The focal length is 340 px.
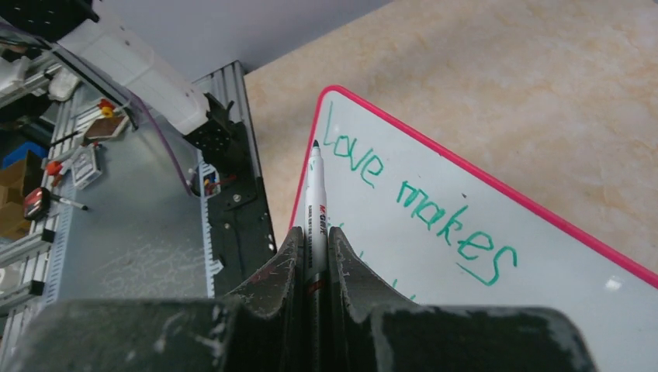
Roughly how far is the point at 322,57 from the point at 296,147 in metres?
0.230

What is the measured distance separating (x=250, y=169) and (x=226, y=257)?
172mm

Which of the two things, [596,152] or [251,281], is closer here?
[251,281]

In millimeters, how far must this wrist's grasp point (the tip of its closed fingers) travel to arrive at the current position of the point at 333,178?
234

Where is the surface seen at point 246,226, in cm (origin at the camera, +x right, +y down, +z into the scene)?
(-14.5, 6.7, 58.7)

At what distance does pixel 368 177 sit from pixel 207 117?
0.314 m

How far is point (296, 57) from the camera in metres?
0.756

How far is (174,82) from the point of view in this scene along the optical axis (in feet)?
1.578

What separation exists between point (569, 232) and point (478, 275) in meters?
0.079

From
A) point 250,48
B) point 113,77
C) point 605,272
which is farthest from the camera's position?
point 250,48

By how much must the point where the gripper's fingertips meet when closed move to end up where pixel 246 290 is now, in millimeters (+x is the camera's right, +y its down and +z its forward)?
(-15, 3, -71)

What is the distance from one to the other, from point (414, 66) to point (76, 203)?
2.595 feet

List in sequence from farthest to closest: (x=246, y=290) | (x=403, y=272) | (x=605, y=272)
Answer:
(x=403, y=272) → (x=605, y=272) → (x=246, y=290)

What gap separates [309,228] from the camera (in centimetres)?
13.4

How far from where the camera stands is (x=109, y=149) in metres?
0.822

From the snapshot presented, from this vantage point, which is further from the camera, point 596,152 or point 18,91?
point 18,91

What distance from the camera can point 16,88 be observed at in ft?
3.635

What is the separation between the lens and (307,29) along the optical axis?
0.806 metres

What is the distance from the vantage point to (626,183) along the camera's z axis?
424mm

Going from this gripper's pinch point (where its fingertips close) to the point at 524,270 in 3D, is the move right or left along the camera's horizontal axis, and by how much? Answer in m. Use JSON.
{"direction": "right", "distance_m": 0.148}

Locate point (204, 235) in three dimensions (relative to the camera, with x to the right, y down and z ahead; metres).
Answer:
(-0.225, 0.086, 0.605)

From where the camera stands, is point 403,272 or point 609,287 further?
point 403,272

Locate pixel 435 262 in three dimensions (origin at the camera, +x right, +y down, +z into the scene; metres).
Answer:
(0.097, 0.067, 0.303)

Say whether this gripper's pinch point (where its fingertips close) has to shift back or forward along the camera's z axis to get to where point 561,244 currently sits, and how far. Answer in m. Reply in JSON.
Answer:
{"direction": "forward", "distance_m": 0.074}

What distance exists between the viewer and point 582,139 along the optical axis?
18.38 inches

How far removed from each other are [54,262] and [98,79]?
411mm

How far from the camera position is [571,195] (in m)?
0.438
